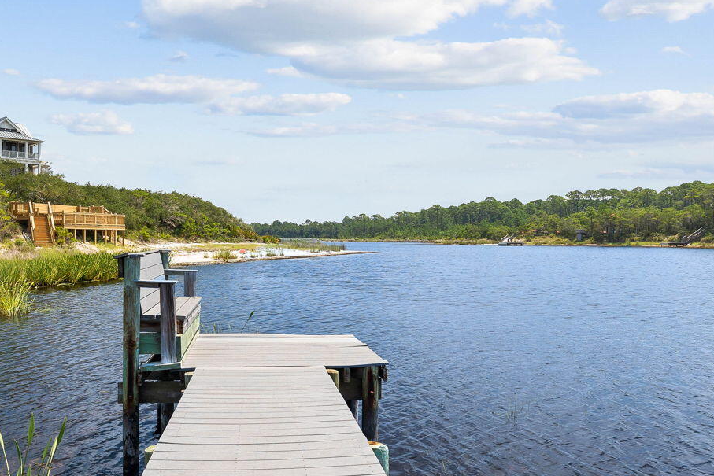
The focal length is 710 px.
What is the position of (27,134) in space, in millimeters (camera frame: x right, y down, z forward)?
(-29299, -9127, 59168)

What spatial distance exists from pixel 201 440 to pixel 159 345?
2291mm

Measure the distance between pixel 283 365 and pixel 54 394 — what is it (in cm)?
437

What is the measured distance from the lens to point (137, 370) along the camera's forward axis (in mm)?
7233

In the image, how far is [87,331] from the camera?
610 inches

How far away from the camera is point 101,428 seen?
342 inches

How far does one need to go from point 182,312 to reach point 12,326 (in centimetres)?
989

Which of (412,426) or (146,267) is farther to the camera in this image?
(412,426)

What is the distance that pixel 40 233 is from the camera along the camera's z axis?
39192 mm

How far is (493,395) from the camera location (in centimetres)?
1164

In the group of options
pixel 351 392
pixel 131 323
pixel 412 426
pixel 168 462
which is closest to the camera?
pixel 168 462

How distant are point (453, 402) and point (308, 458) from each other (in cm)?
635

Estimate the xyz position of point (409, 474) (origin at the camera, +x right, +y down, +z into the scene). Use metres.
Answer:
(0.51, 2.57, 7.76)

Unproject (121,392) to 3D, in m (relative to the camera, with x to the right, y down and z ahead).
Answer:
(-2.55, 1.66, 7.29)

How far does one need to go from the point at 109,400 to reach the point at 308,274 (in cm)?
2986

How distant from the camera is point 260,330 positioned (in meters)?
17.2

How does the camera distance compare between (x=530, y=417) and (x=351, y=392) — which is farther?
(x=530, y=417)

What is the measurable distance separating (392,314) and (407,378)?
371 inches

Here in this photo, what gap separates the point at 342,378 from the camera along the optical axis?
8.08 metres

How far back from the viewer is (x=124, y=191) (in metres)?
62.6

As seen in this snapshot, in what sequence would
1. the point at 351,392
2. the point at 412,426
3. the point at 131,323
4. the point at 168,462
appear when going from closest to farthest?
the point at 168,462 < the point at 131,323 < the point at 351,392 < the point at 412,426

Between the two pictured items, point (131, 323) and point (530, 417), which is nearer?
point (131, 323)

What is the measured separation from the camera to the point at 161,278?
27.6 feet
